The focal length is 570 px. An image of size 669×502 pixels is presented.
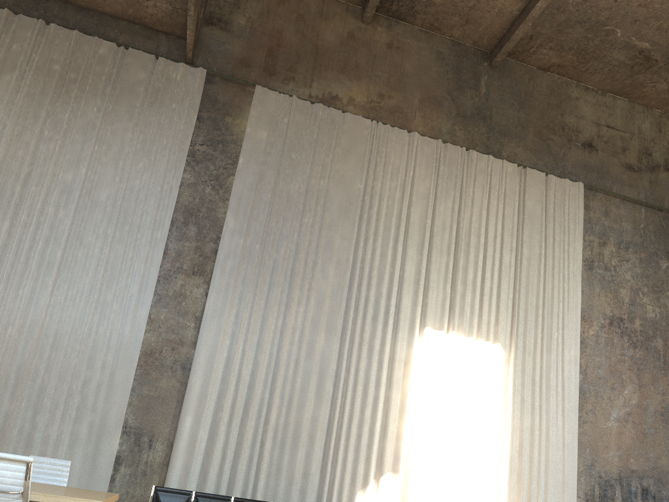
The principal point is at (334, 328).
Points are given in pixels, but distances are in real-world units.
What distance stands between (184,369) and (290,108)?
5661mm

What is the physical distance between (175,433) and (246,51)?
783 cm

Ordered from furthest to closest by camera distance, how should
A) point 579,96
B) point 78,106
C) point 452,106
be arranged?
point 579,96 → point 452,106 → point 78,106

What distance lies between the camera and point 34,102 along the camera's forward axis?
10242mm

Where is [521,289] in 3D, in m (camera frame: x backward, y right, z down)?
(-12.06, 3.92, -0.83)

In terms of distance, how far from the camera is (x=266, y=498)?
974 centimetres

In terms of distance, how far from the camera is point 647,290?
1320 centimetres

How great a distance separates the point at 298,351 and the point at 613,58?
1014 centimetres

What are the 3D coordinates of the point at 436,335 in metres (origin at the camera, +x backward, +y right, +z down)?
(-11.31, 2.01, 0.14)

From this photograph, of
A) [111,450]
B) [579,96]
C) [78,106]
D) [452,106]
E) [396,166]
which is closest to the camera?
[111,450]

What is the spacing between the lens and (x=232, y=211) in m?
10.8

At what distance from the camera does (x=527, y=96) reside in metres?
13.6

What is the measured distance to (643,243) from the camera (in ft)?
44.3

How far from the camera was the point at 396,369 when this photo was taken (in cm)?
1086

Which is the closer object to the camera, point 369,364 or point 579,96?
point 369,364

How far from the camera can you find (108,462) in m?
9.23

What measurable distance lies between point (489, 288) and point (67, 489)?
8938 mm

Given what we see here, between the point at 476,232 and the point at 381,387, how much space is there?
4043 mm

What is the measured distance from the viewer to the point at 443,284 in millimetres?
11623

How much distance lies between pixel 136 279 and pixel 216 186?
2.42 m

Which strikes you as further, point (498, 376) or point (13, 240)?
point (498, 376)

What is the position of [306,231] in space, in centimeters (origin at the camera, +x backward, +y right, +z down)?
(-1103, -53, -186)

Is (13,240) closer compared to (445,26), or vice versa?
(13,240)
